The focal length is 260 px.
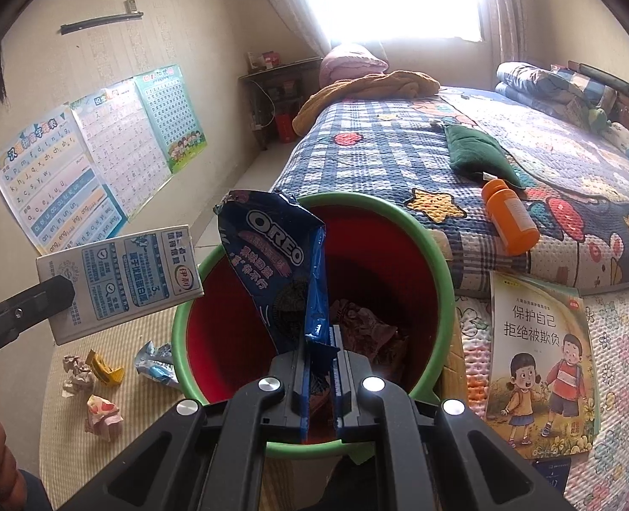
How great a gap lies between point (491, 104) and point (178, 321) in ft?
4.93

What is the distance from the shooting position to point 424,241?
0.20 metres

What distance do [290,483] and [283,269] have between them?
0.23 m

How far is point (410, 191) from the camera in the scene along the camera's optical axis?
15.85 inches

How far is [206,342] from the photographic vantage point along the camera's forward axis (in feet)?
0.79

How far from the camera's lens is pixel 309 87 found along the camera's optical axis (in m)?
2.08

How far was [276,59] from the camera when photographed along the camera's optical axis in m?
1.92

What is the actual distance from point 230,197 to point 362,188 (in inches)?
12.49

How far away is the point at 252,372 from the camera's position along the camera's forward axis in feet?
0.94

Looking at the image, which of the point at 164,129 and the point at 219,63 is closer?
the point at 164,129

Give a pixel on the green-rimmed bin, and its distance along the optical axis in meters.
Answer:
[441, 264], 0.185 meters

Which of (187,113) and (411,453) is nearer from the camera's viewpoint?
(411,453)

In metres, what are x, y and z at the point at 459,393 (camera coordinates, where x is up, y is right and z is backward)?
(-0.099, 0.107, -0.150)

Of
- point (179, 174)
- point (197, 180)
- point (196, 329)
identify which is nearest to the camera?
point (196, 329)

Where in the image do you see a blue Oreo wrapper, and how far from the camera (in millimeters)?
[275,273], 142 millimeters

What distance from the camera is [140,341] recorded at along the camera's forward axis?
342 mm

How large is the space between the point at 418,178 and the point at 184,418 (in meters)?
0.50

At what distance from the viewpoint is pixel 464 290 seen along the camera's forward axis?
32.5 cm

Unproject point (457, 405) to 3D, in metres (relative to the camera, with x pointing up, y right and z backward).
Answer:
(-0.045, 0.044, -0.061)
